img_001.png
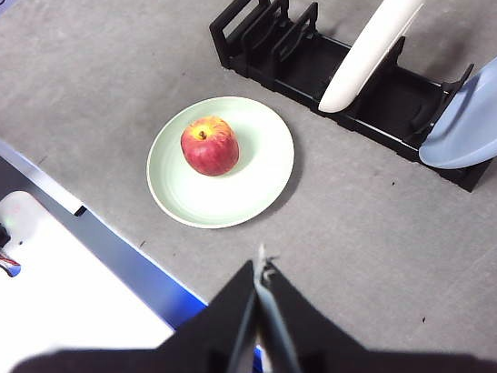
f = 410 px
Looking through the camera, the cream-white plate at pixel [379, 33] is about 392 millimeters away.
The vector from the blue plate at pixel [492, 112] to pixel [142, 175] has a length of 452 millimeters.
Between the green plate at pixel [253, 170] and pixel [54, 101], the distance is 363 millimeters.
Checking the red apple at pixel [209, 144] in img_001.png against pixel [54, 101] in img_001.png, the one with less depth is the red apple at pixel [209, 144] in img_001.png.
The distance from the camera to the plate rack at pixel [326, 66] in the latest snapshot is 604 millimeters.
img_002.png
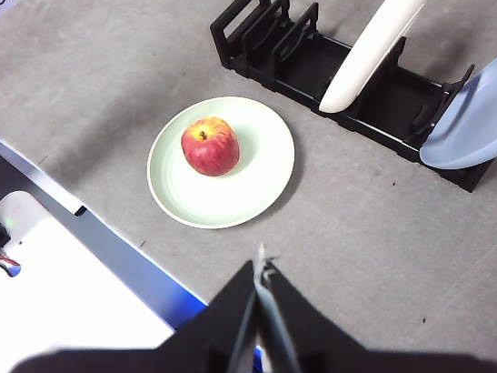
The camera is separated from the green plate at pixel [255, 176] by 545 millimeters.
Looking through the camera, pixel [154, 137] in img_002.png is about 610 millimeters away.
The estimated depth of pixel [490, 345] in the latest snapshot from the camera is 417 millimeters.
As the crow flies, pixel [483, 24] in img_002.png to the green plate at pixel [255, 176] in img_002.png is 411 millimeters.
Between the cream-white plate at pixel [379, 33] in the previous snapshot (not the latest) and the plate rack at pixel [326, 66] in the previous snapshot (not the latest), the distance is 214 millimeters.
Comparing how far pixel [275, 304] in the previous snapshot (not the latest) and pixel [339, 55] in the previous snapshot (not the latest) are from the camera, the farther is pixel [339, 55] in the previous snapshot (not the latest).
